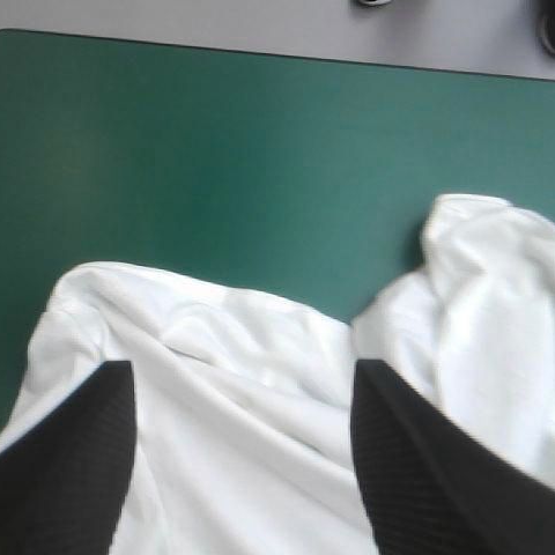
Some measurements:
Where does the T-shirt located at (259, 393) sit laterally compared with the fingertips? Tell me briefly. About 1 centimeter to the right, I think.
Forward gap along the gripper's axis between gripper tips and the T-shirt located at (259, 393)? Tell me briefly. Something like 17 centimeters.
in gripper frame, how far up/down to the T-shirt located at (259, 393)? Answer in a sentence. It's 12 centimeters down.
